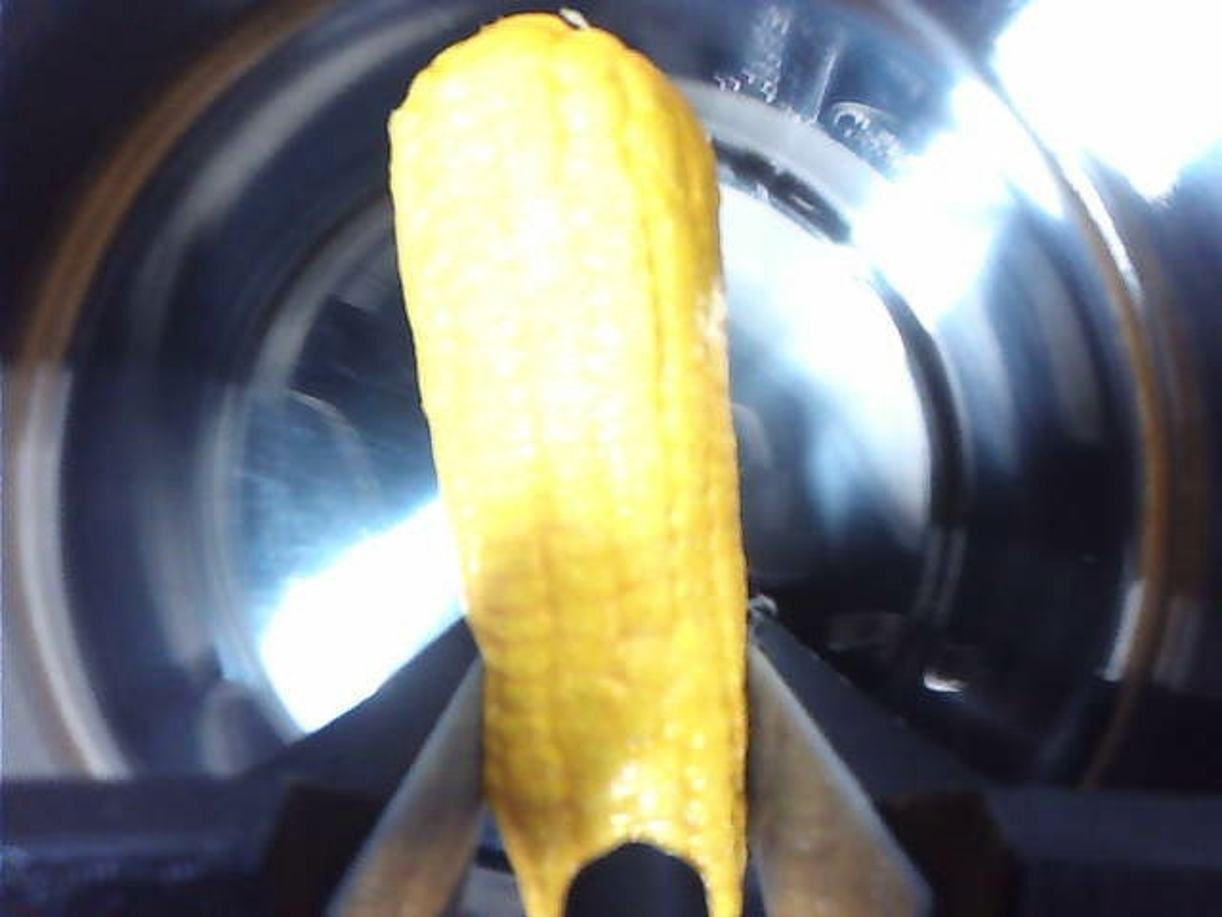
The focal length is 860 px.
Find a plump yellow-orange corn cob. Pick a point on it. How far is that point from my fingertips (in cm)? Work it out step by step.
Where the fingertips would meet: at (625, 621), depth ≈ 13.4 cm
Plump yellow-orange corn cob: at (554, 170), depth ≈ 9.0 cm
Forward = object depth − fingertip depth = 9.0 − 13.4 = -4.4 cm
Right of the fingertips ≈ -0.7 cm
Down from the fingertips ≈ -5.6 cm
Total distance = √(forward² + right² + down²) = √((-4.4)² + (-0.7)² + (-5.6)²) = 7.2 cm
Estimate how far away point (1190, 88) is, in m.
0.100
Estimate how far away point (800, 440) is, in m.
0.172
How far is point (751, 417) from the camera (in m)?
0.171
